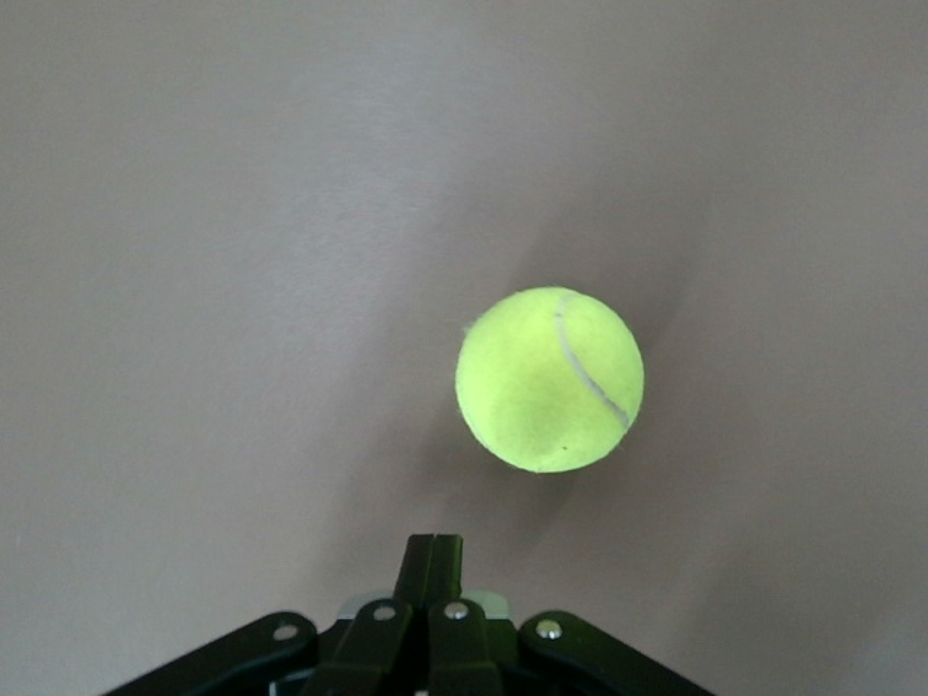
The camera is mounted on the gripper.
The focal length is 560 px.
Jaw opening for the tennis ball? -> 61 mm
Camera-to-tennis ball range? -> 172 mm
